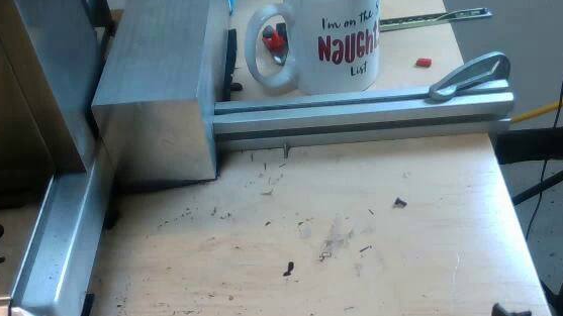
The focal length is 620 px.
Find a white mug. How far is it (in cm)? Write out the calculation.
Location: (335, 26)
Edges: (247, 35), (377, 35)
Size in the image = 377 - 247 = 130 px
Real size ~ 11.2 cm
Distance = focal length * real size / size in the image = 620 * 11.2 / 130 = 53.4 cm
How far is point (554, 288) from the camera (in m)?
1.383
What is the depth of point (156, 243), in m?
0.456
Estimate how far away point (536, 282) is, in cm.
40.1
